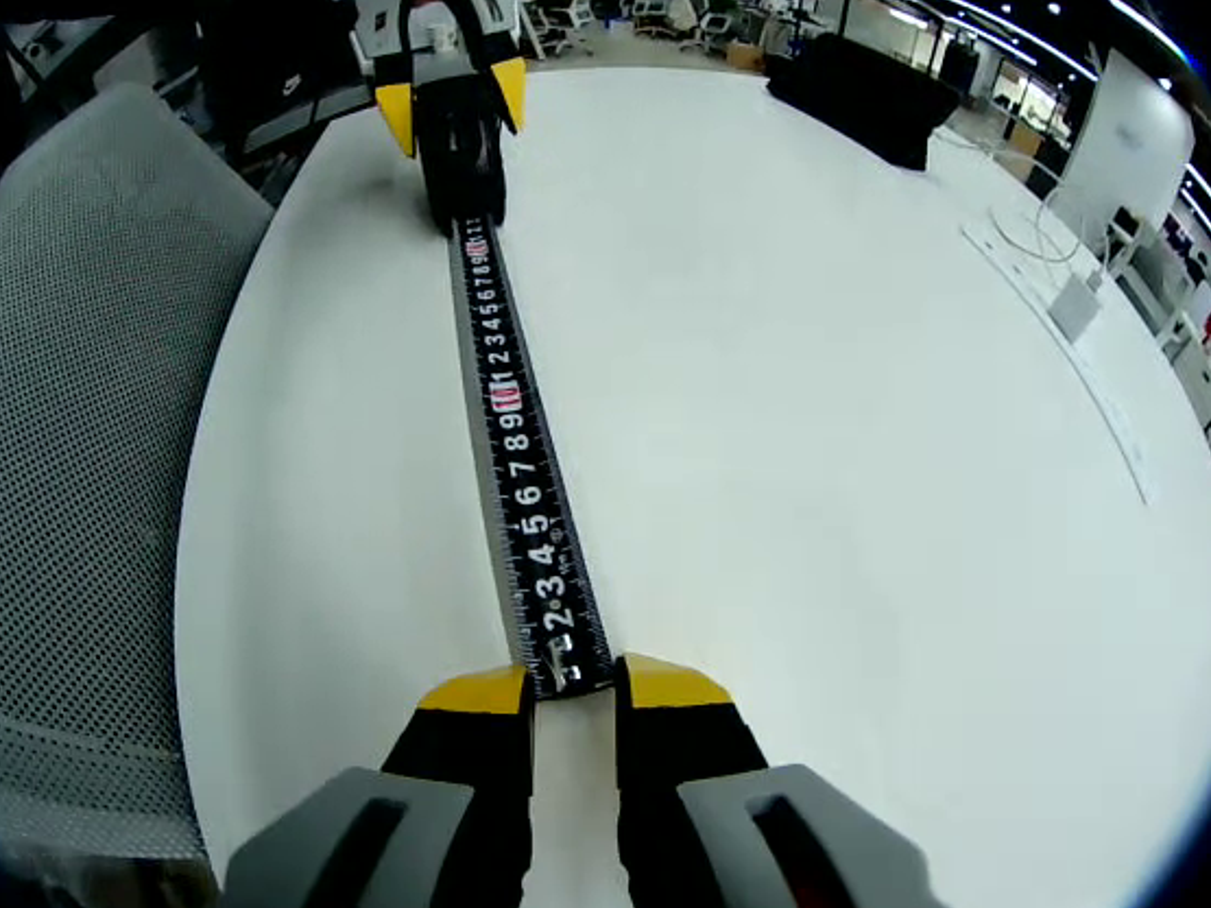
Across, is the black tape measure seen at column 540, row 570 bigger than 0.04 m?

no

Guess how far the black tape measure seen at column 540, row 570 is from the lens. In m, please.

0.133 m

